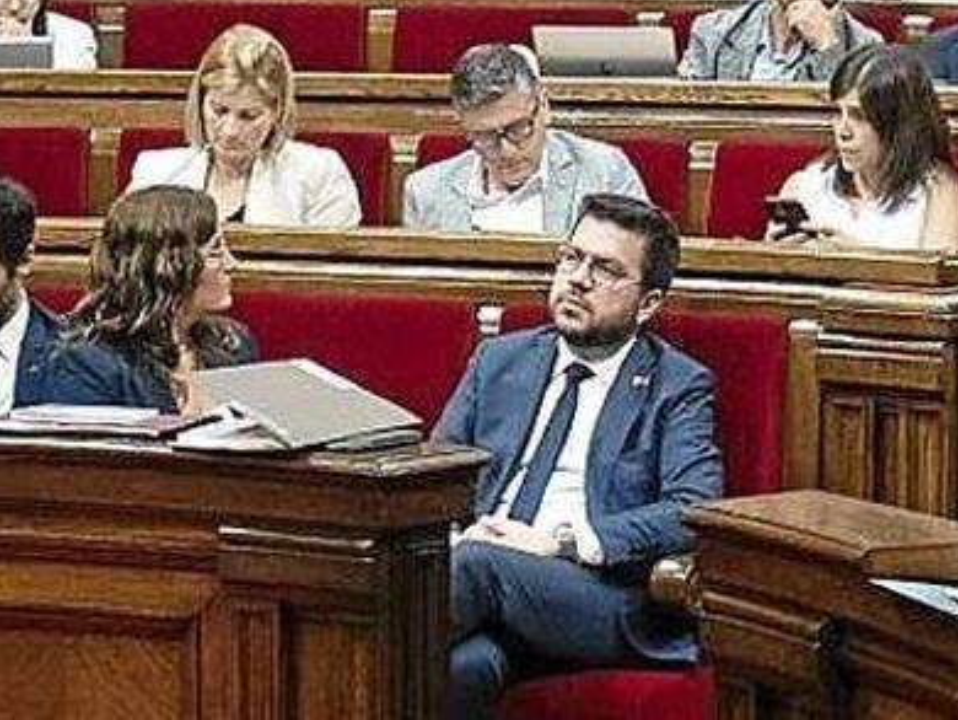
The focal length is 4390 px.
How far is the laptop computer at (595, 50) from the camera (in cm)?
850.8
